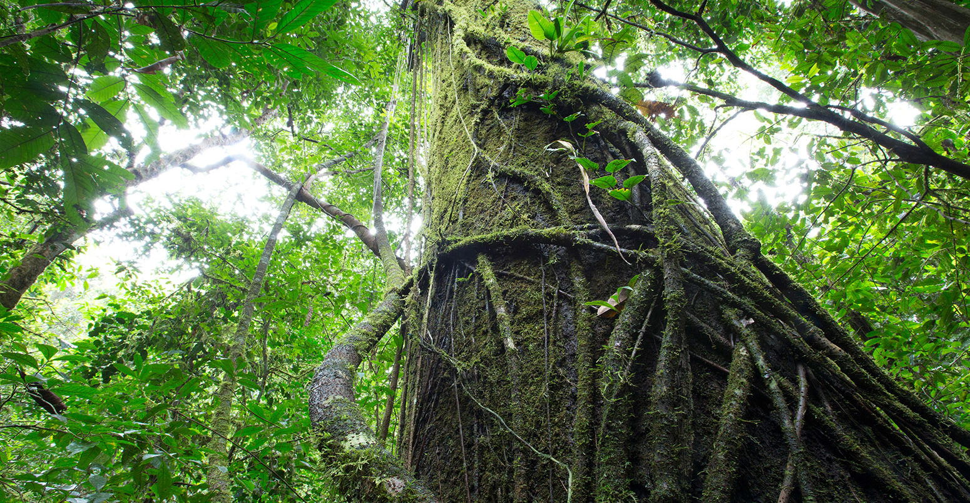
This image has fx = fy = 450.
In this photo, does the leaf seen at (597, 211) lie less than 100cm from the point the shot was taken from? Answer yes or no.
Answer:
No
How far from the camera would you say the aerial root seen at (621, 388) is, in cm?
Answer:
147cm
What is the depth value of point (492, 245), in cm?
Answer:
219cm
